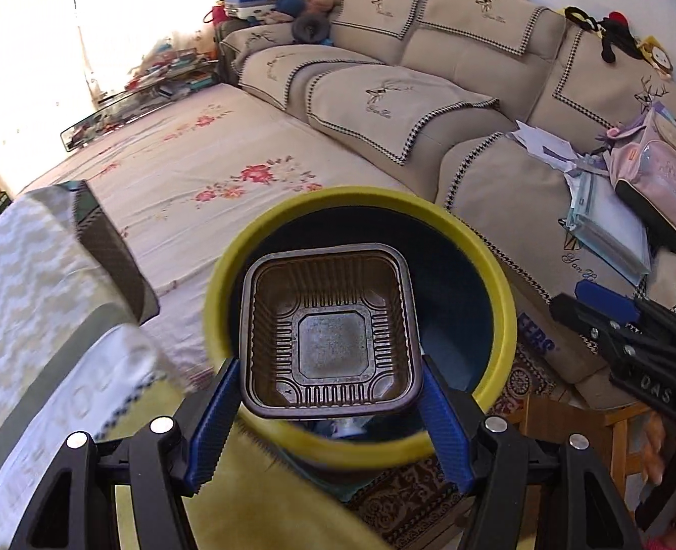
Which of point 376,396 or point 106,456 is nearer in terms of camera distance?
point 106,456

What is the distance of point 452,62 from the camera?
3.565 ft

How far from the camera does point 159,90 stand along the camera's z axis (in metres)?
1.652

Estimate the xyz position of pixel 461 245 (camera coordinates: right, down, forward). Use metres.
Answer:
(0.107, -0.026, 0.256)

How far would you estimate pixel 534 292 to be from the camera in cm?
70.2

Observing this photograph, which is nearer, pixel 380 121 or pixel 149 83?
pixel 380 121

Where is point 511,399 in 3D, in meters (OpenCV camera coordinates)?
(0.514, 0.358, 0.758)

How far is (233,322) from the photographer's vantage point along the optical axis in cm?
21.8

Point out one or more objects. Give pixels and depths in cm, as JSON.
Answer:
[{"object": "yellow-rimmed bin", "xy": [503, 302], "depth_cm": 21.4}]

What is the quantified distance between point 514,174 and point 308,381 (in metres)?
0.788

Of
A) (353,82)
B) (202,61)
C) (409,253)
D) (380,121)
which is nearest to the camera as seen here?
(409,253)

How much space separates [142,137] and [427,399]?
6.282 feet

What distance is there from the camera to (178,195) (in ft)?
3.375

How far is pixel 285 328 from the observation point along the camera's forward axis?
12.5 cm

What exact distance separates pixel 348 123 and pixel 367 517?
1.226 m

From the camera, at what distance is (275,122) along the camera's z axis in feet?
4.462

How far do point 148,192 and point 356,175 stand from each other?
0.824 metres

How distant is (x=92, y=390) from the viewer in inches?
4.82
